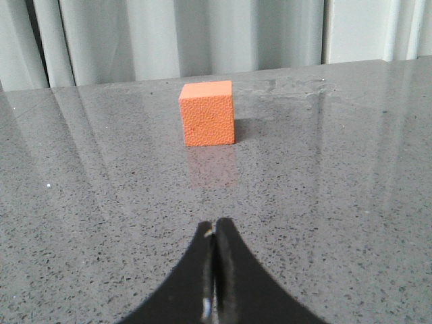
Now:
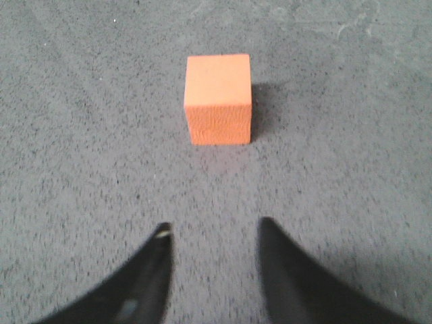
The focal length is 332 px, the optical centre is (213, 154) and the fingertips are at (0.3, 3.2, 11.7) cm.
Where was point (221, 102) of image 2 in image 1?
[208, 95]
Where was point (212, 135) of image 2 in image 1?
[201, 133]
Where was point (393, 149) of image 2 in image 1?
[357, 140]
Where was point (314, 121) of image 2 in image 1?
[288, 131]
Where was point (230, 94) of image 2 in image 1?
[215, 92]
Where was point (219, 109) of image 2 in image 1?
[207, 100]
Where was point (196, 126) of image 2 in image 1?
[188, 122]
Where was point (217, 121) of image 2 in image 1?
[205, 115]
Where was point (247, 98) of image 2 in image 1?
[228, 92]
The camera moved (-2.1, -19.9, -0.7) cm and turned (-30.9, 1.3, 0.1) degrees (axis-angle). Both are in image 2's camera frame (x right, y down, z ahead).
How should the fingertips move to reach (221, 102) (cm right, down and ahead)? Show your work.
Same point in image 1: (208, 95)
Lens distortion: small
With the camera's turn undone = (208, 95) rotated by (30.9, -1.3, -0.1) degrees = (197, -135)
Parallax in y = -135 - 102 = -237 px
Pixels from centre = -135 - 154 = -289 px
Depth = (focal length × move down - pixels from centre × move ahead) / parallax = (332 × (-19.9) - (-289) × (-0.7)) / (-237) = (-6606.8 - 202.3) / (-237) = -6809.1 / (-237) = 28.7 cm
Right of the camera = (x - centre x) × depth / focal length = (221 - 213) × 28.7 / 332 = 0.7 cm
Down from the camera = (y - centre y) × depth / focal length = (102 - 154) × 28.7 / 332 = -4.5 cm
From the fingertips = (right, down, depth) - fingertips = (0.7, -4.5, 28.7) - (0.3, 3.2, 11.7) = (0.4, -7.7, 17.0) cm
Is that point where the fingertips would close? no
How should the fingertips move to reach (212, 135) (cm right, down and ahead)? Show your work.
Same point in image 1: (201, 133)
Lens distortion: small
With the camera's turn undone = (201, 133) rotated by (30.9, -1.3, -0.1) degrees = (190, -74)
Parallax in y = -74 - 135 = -209 px
Pixels from centre = -74 - 154 = -228 px
Depth = (focal length × move down - pixels from centre × move ahead) / parallax = (332 × (-19.9) - (-228) × (-0.7)) / (-209) = (-6606.8 - 159.6) / (-209) = -6766.4 / (-209) = 32.4 cm
Right of the camera = (x - centre x) × depth / focal length = (212 - 213) × 32.4 / 332 = -0.1 cm
Down from the camera = (y - centre y) × depth / focal length = (135 - 154) × 32.4 / 332 = -1.9 cm
From the fingertips = (right, down, depth) - fingertips = (-0.1, -1.9, 32.4) - (0.3, 3.2, 11.7) = (-0.4, -5.1, 20.7) cm
Is that point where the fingertips would close? no
